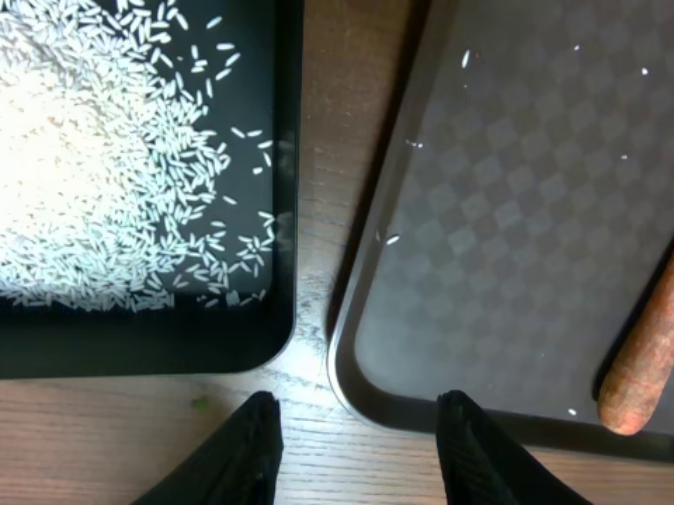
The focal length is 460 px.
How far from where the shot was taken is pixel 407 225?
0.711ft

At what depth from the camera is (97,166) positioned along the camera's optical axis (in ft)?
0.627

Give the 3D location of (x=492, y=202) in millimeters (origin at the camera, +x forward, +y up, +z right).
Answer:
(218, 24, 75)

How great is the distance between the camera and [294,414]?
0.249 metres

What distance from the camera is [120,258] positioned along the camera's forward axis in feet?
0.674

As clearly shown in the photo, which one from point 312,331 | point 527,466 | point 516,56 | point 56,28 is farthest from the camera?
point 312,331

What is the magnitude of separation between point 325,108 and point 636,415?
0.767 ft

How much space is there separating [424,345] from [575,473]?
15.1cm

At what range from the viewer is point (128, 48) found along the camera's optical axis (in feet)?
0.584

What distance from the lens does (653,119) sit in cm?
21.3

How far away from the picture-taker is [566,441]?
265 mm

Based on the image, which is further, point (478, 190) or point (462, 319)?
point (462, 319)

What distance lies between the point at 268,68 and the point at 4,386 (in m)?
0.197

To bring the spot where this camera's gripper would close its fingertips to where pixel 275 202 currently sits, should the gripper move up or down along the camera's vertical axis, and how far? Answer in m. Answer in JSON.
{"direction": "up", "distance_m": 0.056}

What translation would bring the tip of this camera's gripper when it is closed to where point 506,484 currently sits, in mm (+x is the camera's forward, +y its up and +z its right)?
(-38, 4, 19)

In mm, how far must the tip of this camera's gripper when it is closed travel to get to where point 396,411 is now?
164

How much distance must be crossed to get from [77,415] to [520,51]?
27.5 centimetres

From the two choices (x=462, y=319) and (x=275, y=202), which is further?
(x=462, y=319)

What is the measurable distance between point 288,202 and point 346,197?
0.089 feet

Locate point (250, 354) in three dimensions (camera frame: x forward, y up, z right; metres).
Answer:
(0.194, -0.043, -0.036)

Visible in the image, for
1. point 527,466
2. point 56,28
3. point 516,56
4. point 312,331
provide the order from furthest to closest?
point 312,331, point 516,56, point 56,28, point 527,466

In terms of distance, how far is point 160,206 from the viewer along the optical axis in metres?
0.200

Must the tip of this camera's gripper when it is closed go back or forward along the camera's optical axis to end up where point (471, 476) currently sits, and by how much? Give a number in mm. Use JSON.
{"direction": "back", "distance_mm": 24}

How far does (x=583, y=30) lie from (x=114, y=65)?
0.647ft

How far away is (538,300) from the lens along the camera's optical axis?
240 mm

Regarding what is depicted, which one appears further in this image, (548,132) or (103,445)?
(103,445)

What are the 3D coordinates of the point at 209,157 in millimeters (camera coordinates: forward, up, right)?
(196, 40, -54)
